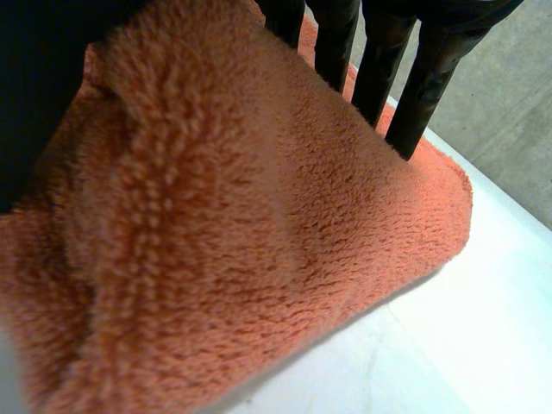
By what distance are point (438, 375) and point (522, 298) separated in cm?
14.4

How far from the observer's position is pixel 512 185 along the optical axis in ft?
1.829

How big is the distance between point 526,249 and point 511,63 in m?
0.387

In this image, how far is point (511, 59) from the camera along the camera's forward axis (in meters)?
0.554

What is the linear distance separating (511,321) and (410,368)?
113 mm

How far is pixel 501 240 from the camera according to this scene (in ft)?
0.987

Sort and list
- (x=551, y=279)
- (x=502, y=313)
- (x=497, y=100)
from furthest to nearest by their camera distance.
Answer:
1. (x=497, y=100)
2. (x=551, y=279)
3. (x=502, y=313)

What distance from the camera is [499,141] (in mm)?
569

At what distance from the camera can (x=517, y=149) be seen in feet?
1.811

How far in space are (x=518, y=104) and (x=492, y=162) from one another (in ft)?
0.323

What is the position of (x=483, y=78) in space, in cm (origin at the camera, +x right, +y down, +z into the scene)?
(36.4, -21.9, 58.3)

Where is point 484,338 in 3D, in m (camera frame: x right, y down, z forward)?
(0.102, 0.065, 0.162)

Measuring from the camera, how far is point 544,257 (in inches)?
13.41

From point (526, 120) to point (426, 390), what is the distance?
590mm

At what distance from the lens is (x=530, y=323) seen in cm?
20.0

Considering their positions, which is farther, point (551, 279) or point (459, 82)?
point (459, 82)

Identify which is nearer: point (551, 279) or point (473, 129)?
point (551, 279)

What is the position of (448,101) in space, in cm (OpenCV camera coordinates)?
(32.3, -19.0, 62.4)

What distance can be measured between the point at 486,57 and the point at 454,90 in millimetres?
68

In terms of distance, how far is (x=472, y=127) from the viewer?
0.598m

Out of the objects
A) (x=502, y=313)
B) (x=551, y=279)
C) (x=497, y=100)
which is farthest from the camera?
(x=497, y=100)

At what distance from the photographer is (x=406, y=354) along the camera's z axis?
0.404 feet
